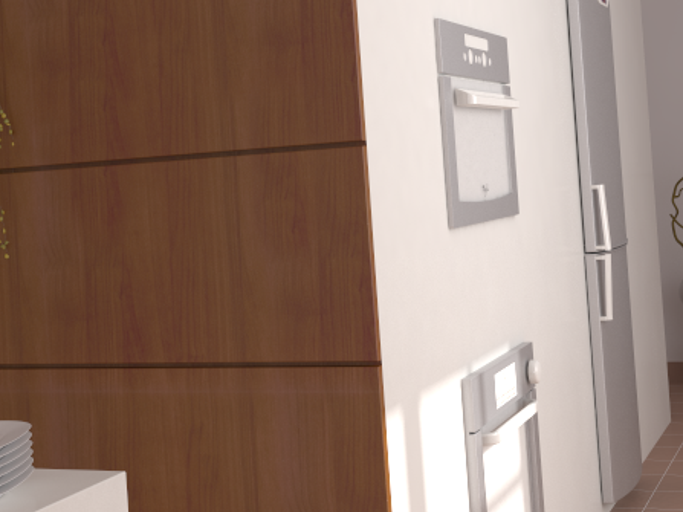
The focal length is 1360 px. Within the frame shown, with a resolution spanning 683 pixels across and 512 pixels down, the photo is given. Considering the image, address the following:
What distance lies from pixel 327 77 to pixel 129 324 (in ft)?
2.08

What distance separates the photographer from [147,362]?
2645 mm

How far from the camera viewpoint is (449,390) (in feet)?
9.49

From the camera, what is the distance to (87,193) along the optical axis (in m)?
2.66

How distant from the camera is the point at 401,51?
2.69m

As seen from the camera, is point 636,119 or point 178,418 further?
point 636,119

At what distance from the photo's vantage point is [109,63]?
8.61ft

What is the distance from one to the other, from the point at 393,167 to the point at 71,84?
0.66 m

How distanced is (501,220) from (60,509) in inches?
79.2

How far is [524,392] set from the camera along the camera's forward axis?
341cm

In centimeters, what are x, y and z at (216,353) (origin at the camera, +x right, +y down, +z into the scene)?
(-24, 19, 259)

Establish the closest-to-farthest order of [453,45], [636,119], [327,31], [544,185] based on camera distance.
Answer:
1. [327,31]
2. [453,45]
3. [544,185]
4. [636,119]

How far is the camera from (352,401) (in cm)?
250

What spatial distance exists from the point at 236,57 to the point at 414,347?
67 cm

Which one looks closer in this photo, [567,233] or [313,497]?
[313,497]

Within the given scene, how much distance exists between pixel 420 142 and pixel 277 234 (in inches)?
16.9

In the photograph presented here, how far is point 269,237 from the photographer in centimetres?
253

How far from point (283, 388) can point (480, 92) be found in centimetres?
101

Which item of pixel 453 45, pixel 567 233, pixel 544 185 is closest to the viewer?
pixel 453 45

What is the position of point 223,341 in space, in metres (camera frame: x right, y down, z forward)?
(-0.22, 0.16, 2.58)

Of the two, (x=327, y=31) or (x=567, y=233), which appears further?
(x=567, y=233)

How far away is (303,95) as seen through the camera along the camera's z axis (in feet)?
8.15

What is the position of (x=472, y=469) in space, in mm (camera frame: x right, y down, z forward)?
(280, 457, 2979)
